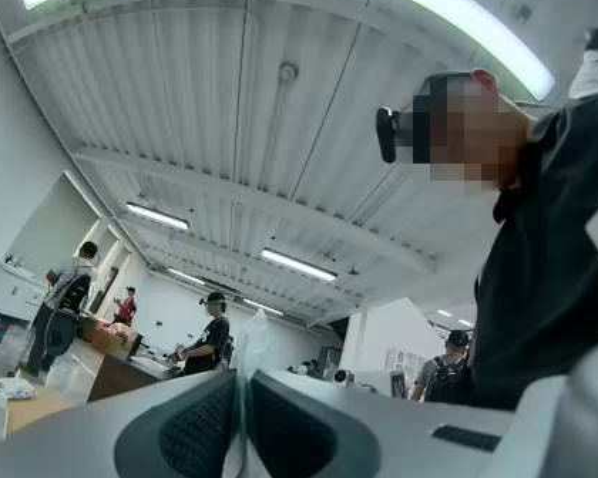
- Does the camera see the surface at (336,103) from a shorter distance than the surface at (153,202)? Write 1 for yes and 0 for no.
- 1
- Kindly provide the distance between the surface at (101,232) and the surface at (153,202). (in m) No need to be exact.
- 1.9 m.
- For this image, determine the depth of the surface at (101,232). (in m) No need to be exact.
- 3.6 m.
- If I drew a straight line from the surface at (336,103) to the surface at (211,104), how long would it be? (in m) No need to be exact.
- 1.1 m.
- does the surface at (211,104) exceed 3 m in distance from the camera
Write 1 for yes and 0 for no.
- 0
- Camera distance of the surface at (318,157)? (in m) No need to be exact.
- 2.2 m.
